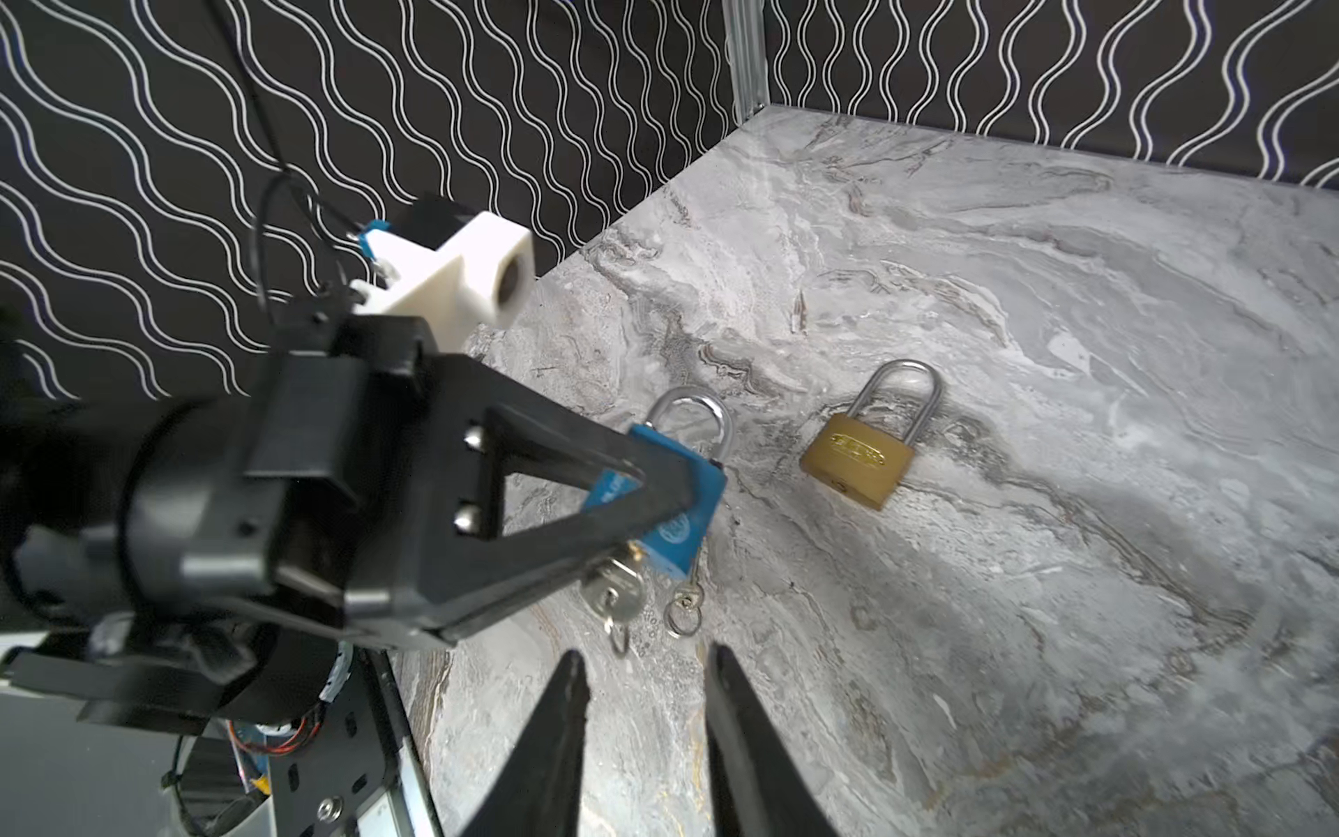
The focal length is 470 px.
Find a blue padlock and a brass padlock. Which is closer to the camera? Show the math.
Blue padlock: pixel (671, 545), depth ~ 14.1 cm
Brass padlock: pixel (858, 460), depth ~ 30.5 cm
Compare the depths: 14.1 < 30.5
Closer: blue padlock
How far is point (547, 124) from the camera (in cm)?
55.6
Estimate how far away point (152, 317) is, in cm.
41.7
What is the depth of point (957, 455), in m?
0.30
